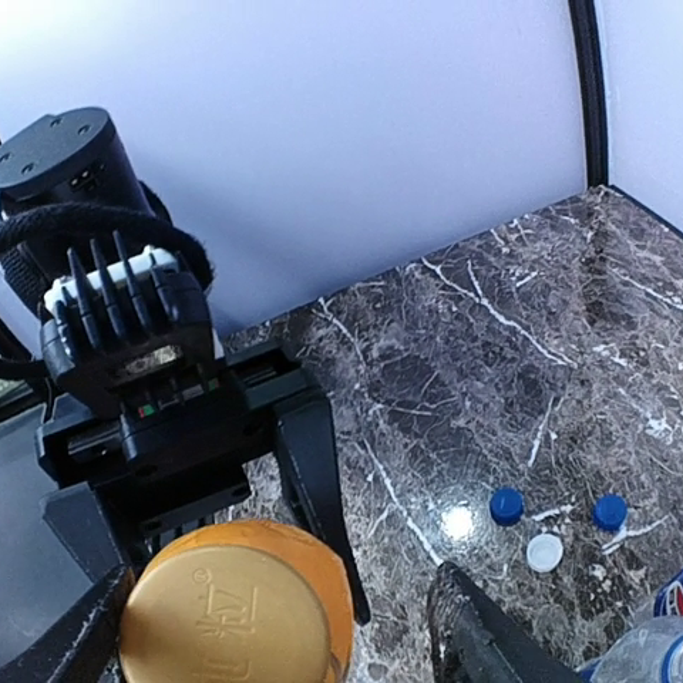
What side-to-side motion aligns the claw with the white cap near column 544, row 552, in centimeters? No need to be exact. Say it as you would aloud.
twenty-two centimetres to the right

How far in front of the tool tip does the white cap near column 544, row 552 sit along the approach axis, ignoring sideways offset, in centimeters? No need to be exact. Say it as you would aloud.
seventeen centimetres

